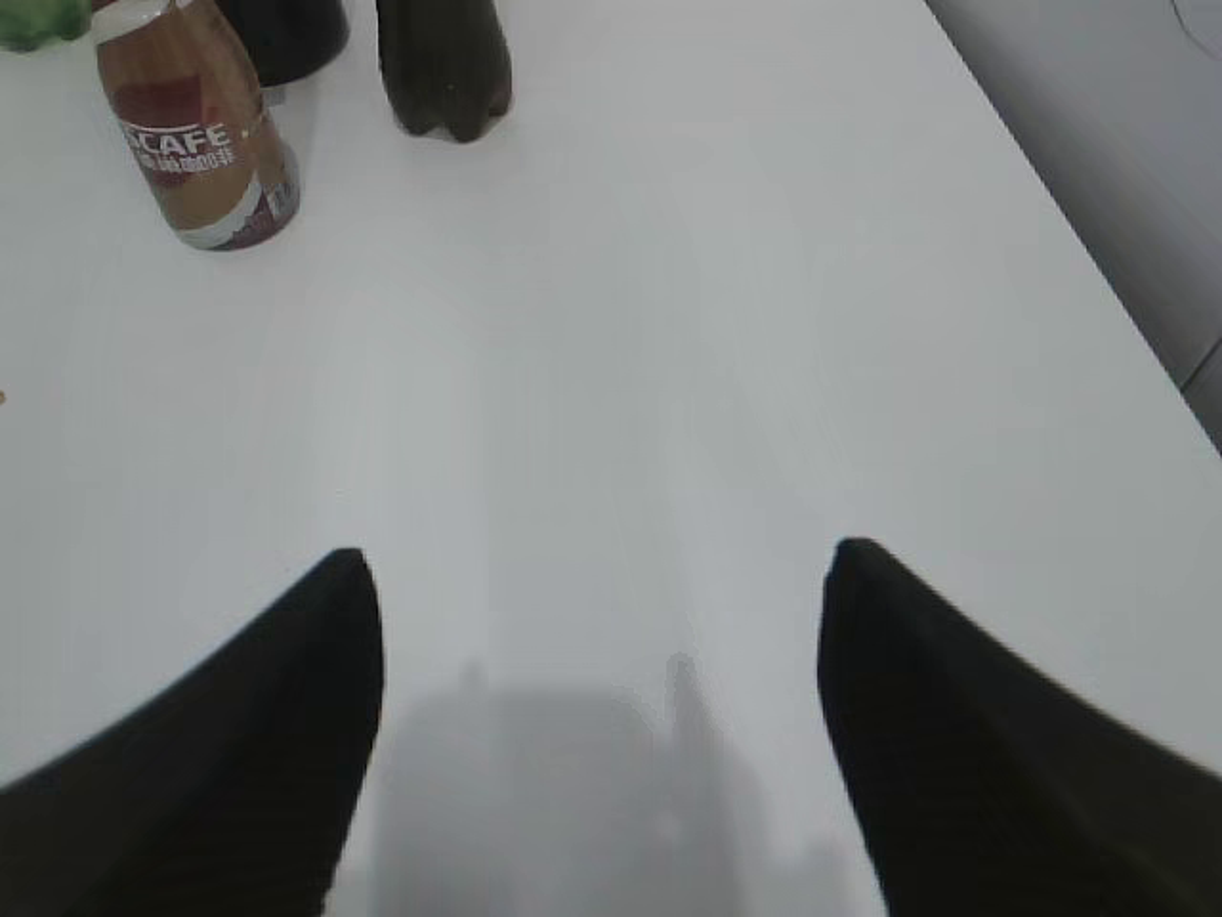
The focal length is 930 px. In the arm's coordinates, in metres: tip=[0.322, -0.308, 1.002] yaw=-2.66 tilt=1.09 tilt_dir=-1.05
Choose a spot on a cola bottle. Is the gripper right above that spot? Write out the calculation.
Cola bottle: at (443, 52)
Going straight down, the gripper lands at: (641, 882)
Error right in the image: about -0.068 m
Error up in the image: about 0.300 m
Image right, in the arm's axes = (cos(yaw), sin(yaw)) = (cos(-2.66), sin(-2.66)) = (-0.886, -0.463)
Image up, in the arm's axes = (-sin(yaw), cos(yaw)) = (0.463, -0.886)
Move = error right * image right + error up * image up = -0.068 * (-0.886, -0.463) + 0.300 * (0.463, -0.886) = (0.199, -0.234) m
New position = tip + move = (0.322, -0.308) + (0.199, -0.234) = (0.521, -0.542) m
Distance to move = sqrt(0.199^2 + (-0.234)^2) = 0.307 m
Lined up (within 0.02 m)? 0.307 >= 0.02, so no
